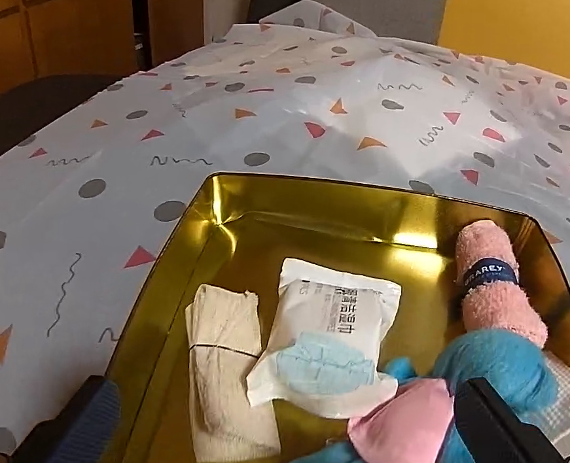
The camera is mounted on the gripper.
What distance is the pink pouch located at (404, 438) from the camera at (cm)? 16.8 cm.
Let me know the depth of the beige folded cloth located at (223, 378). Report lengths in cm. 20.5 cm.
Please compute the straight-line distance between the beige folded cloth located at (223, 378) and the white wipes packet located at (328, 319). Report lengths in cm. 6.8 cm.
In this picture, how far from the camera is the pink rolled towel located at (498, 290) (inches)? 9.5 in.
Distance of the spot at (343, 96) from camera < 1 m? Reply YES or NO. YES.
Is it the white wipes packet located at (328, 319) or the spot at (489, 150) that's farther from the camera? The spot at (489, 150).
